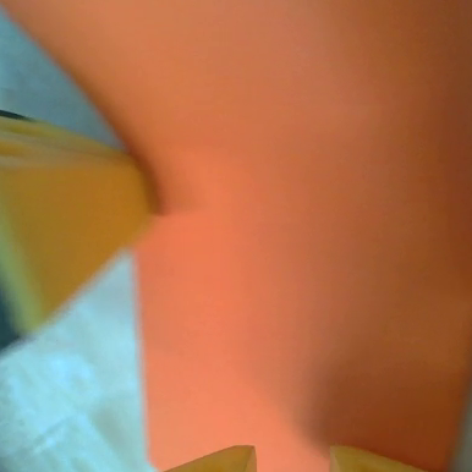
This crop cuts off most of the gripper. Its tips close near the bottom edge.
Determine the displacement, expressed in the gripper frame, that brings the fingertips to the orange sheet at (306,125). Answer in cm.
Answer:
0.2 right, 6.2 up, 1.0 forward
